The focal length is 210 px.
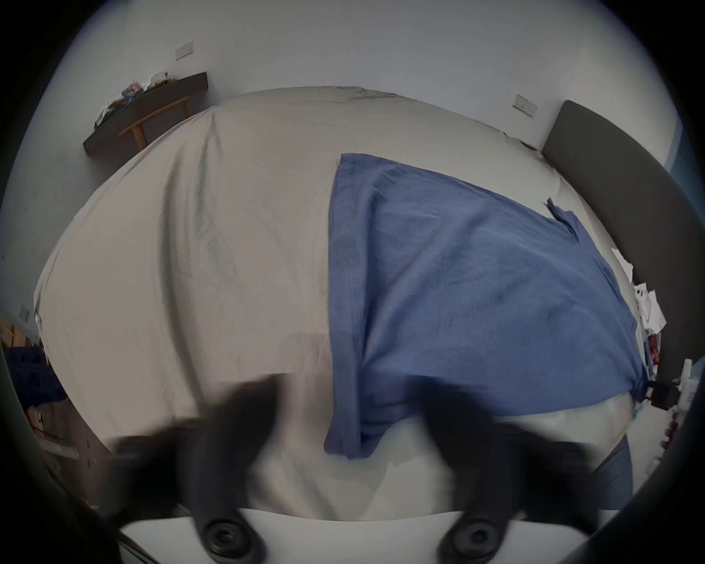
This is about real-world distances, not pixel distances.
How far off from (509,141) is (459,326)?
3.819 feet

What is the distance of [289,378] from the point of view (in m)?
0.125

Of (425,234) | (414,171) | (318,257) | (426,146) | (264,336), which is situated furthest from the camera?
(426,146)

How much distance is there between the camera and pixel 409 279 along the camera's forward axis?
0.584 ft

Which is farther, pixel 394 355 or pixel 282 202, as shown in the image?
pixel 282 202

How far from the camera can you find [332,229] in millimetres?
198

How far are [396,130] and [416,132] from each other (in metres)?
0.065

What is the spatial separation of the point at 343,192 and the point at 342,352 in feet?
0.595

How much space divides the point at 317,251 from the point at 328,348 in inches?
3.42

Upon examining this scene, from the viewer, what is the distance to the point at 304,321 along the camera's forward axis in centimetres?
14.8

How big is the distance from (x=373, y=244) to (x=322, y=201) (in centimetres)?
7.9

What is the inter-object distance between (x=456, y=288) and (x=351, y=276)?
0.332ft

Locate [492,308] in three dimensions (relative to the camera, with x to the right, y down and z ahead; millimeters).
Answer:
(137, 25, 176)

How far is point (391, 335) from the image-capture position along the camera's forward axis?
0.500ft

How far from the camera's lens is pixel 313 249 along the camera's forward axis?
0.602 ft

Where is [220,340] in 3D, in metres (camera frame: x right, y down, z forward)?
(-0.097, 0.042, 0.130)

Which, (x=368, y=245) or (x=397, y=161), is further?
(x=397, y=161)

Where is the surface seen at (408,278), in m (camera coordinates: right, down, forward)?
(0.048, -0.004, 0.179)

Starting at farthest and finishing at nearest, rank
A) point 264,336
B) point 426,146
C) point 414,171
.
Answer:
point 426,146
point 414,171
point 264,336

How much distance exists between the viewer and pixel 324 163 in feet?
0.890

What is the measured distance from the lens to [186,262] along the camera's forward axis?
0.529ft

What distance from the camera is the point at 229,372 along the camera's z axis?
0.392 feet

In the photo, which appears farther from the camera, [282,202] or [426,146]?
[426,146]
